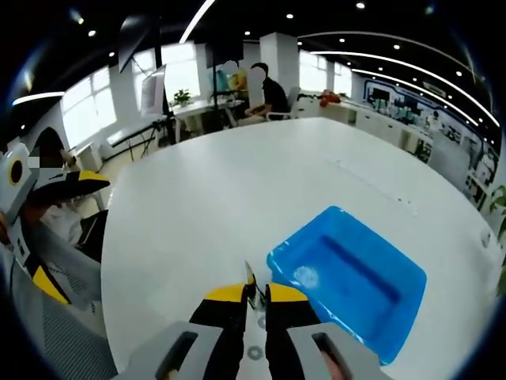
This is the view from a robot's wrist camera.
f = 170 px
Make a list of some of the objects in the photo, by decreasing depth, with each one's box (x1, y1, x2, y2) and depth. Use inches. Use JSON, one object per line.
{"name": "white cabinet", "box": [297, 97, 320, 118], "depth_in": 107.2}
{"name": "red cloth", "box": [319, 93, 342, 108], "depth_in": 92.3}
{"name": "green potted plant", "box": [174, 89, 191, 106], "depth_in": 89.0}
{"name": "white cabinet", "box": [356, 112, 382, 139], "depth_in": 75.1}
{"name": "white desk", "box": [172, 99, 242, 142], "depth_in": 68.4}
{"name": "office chair", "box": [266, 87, 300, 121], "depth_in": 66.2}
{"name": "computer monitor", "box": [141, 65, 165, 116], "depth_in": 21.3}
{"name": "blue plastic tray", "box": [267, 207, 426, 365], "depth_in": 6.6}

